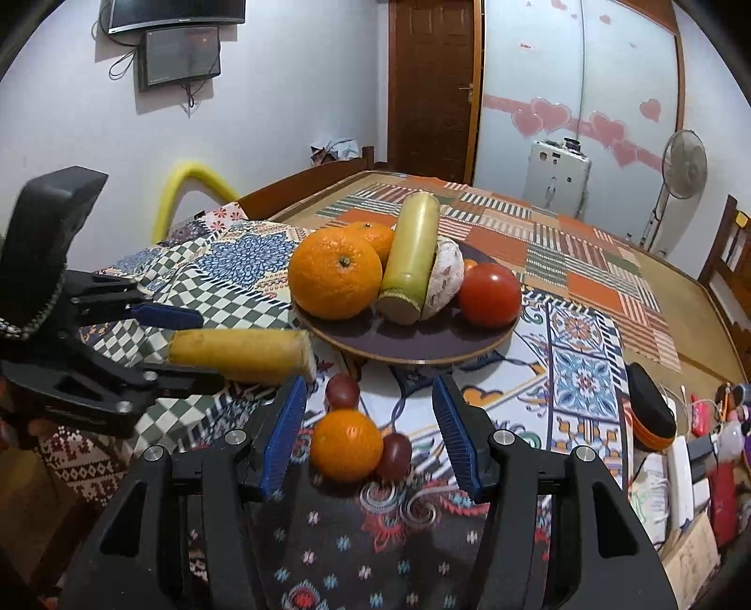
- If the red tomato at (x=491, y=291) were knocked straight sideways toward the farther of the photo's left and right edges, which edge would it head for, right or left?
Options: left | right
- left
- Going left to right through the image, is the red tomato at (x=491, y=291) the first of the small orange at (x=345, y=443) and the red tomato at (x=491, y=291) you would count?
Options: yes | no
- no
- Which would a tape measure from the camera show a smaller reading for, the long yellow fruit at (x=413, y=248) or the small orange at (x=345, y=443)?
Options: the small orange | the long yellow fruit
- the small orange
